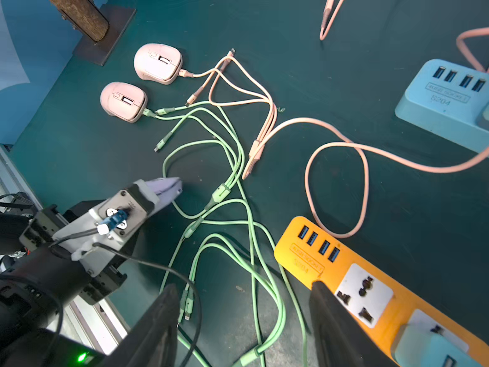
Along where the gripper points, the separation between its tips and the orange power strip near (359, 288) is 63 mm.
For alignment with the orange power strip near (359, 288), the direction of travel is right.
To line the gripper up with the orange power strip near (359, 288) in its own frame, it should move 103 mm to the right and 73 mm down.
